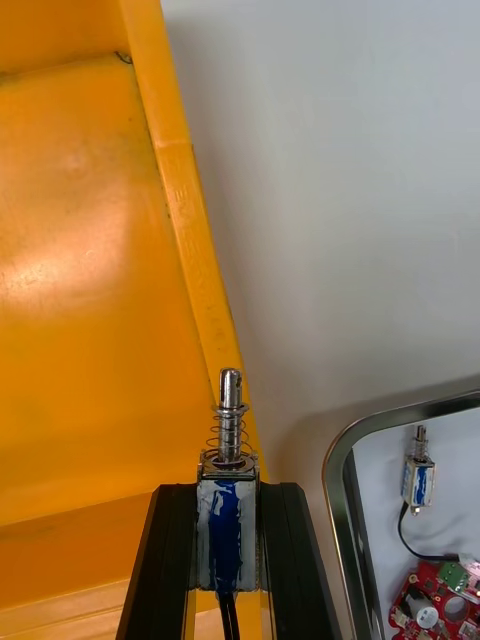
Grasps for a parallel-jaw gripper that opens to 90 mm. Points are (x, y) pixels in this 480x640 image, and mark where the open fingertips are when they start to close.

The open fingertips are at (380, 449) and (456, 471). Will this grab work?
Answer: Yes

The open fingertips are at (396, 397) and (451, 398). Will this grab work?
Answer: No

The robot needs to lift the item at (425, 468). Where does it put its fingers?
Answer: [[388, 466], [441, 467]]

